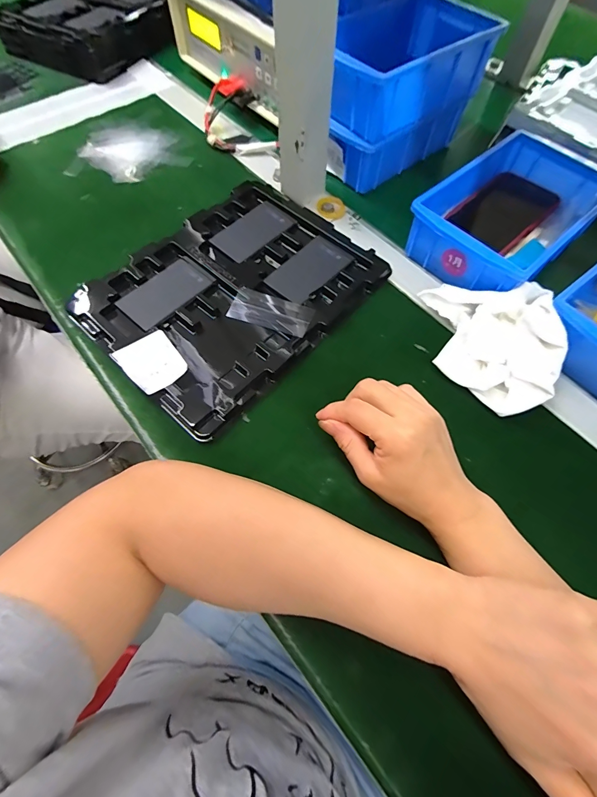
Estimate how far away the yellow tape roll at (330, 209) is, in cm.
44.5
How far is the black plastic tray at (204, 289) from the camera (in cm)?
37.8
